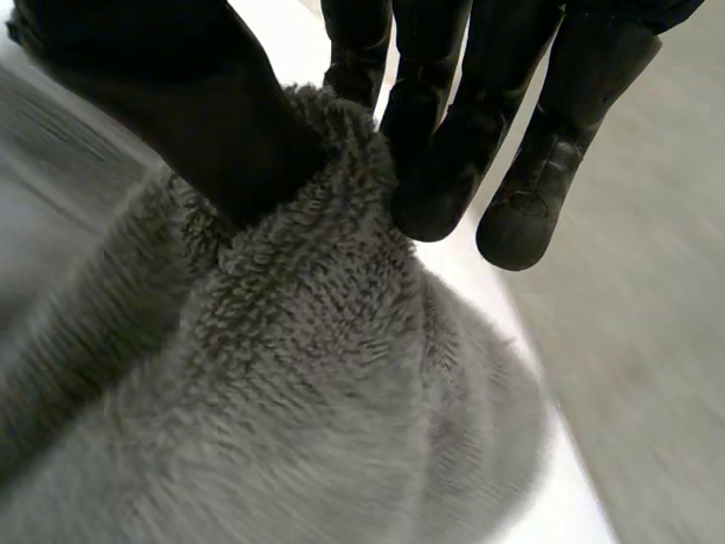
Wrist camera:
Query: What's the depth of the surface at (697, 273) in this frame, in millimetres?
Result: 557 millimetres
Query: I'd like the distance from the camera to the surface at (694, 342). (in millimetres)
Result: 541 millimetres
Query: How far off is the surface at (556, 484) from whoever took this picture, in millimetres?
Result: 483 millimetres
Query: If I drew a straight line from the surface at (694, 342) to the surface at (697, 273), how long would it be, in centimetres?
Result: 8.3 centimetres
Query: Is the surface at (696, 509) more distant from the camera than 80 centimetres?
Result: no
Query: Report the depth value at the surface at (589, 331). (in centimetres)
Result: 62.0 centimetres
